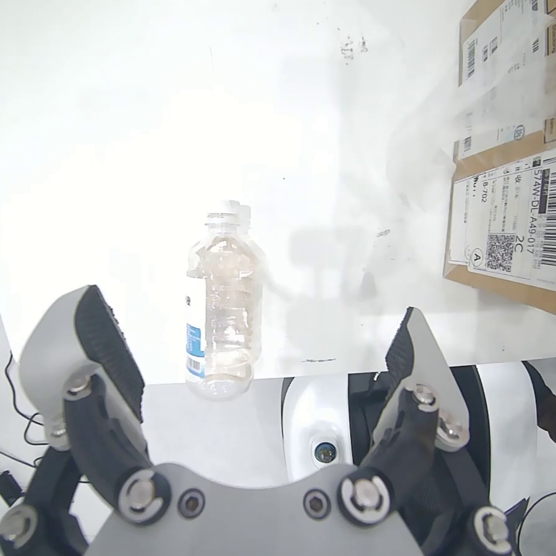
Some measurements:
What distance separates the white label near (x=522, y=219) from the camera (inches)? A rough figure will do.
7 in
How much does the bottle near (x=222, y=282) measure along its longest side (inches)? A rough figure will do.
7 in
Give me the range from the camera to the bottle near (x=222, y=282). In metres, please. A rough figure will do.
0.27 m
